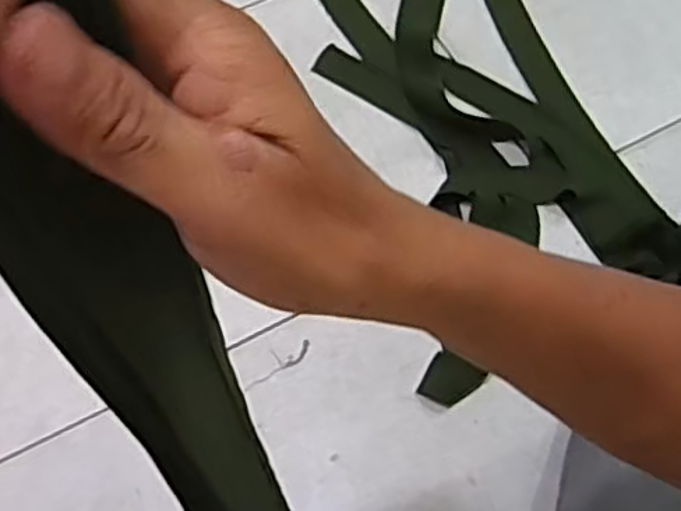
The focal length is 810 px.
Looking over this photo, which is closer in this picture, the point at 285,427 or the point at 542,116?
the point at 285,427

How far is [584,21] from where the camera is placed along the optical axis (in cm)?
94.2

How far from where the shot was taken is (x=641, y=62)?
0.92 meters

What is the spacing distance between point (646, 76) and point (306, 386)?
0.53m

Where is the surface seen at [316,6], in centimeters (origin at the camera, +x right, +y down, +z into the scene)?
(-2.7, -30.3, 99.4)

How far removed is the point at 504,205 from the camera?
0.82m

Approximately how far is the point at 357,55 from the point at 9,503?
1.922ft

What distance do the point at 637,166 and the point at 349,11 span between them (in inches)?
15.35

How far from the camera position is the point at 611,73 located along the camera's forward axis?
2.990ft

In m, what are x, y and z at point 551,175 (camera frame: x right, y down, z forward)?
(0.225, -0.085, 0.842)

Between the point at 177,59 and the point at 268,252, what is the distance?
49 mm

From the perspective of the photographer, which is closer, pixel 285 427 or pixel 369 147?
pixel 285 427

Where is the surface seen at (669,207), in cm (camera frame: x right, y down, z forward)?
(34.7, -5.1, 82.3)

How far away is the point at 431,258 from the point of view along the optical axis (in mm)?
235

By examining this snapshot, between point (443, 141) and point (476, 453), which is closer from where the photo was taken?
point (476, 453)

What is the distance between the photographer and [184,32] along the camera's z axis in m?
0.19

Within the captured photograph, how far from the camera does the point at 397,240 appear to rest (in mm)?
224

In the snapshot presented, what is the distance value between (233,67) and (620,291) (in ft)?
0.56

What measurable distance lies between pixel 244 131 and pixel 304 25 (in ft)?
2.73

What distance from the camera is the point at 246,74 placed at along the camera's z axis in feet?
0.63

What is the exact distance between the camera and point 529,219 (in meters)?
0.83
